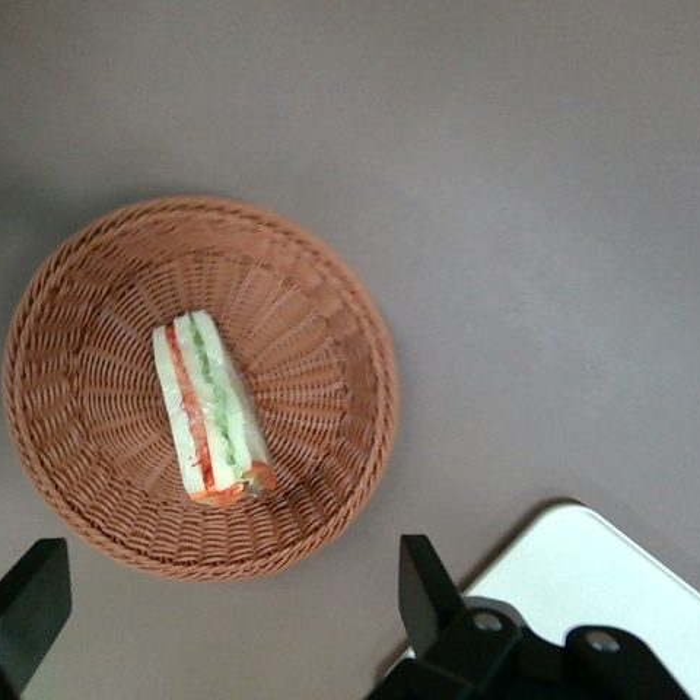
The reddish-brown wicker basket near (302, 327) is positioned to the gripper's right.
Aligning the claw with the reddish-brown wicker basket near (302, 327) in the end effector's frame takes 1.2 cm right and 2.9 cm up.
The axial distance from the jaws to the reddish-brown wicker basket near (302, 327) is 28.4 cm.
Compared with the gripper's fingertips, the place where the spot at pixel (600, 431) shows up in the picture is higher.
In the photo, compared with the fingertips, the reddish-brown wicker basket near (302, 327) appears higher.
